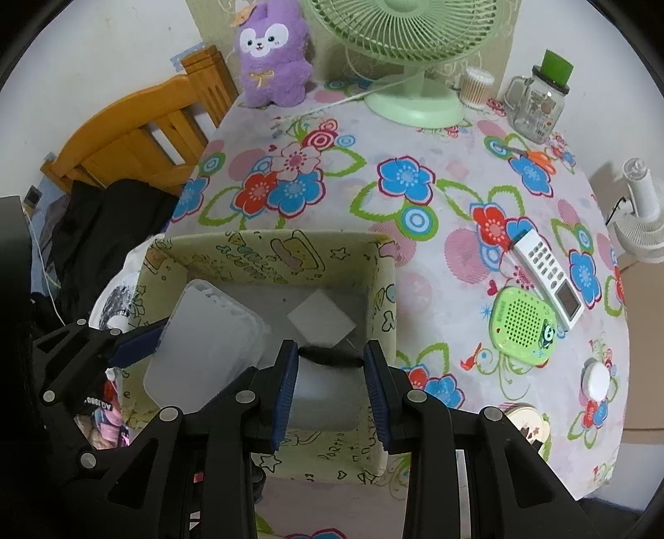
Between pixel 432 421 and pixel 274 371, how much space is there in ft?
0.200

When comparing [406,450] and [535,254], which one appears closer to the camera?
[406,450]

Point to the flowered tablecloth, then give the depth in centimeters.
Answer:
[436,207], 26.9 centimeters

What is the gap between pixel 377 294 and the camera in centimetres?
15.1

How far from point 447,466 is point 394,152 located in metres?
0.345

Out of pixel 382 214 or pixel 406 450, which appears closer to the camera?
pixel 406 450

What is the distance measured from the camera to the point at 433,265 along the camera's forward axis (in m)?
0.246

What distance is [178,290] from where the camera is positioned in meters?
0.209

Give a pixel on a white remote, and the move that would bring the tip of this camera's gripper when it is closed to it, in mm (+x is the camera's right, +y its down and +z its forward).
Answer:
(547,273), offset (240, -48, 78)

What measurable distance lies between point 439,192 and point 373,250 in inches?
6.89

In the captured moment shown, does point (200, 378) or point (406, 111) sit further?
point (406, 111)

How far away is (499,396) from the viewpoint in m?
0.193

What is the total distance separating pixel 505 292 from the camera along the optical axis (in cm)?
22.0

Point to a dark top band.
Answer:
(332, 356)

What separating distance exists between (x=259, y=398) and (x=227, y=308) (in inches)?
2.60

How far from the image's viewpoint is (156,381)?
122 mm

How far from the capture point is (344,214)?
27.7 cm

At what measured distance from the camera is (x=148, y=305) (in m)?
0.174

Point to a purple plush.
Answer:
[272,53]

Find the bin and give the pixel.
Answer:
[269,253]

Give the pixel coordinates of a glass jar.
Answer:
[535, 104]

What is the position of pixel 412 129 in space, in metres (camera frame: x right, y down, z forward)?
(0.124, -0.231, 0.319)

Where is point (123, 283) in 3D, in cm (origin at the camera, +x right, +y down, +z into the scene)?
(-46.6, 0.0, 43.7)
